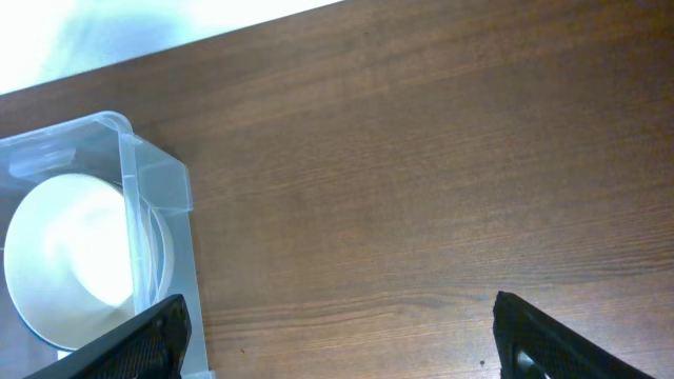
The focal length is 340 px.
Report the depth value at the spot at (x=59, y=176). Report lengths in centimeters. 38.8 centimeters
Checking: how far is the spot at (x=643, y=316) from my camera right now (centimeters)? 36.1 centimeters
Has the spot at (x=653, y=217) got more than 20 centimeters of space between it and the camera? Yes
Where along the depth axis is the spot at (x=488, y=193), counting from the camera (centimeters)? 40.5 centimeters
depth from camera for the spot at (x=303, y=143)
Report lengths in centimeters. 45.1 centimeters
How far does the spot at (x=212, y=217) lie from the point of view of this shot (centimeters)? 45.4 centimeters
